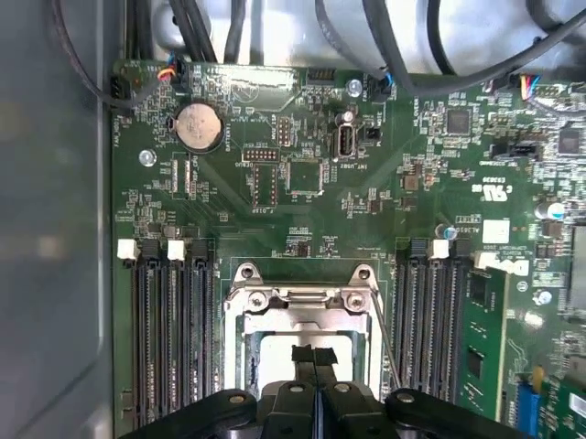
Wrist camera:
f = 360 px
Is distance camera to point (179, 398) smaller than 0.1 meters? Reply YES or NO.
NO
If I'm looking through this camera, how far away is the cpu at (276, 361) (metres)? Just the number.
0.166
Please compute the straight-line distance between point (559, 143) and the cpu at (276, 361). Measure in metres. Just the number.
0.177
Kindly provide the distance between point (545, 130) and point (549, 147). Measure in metres. Just the number.
0.009
Check if point (211, 396) is closer to camera than point (545, 130). Reply YES or NO.
YES
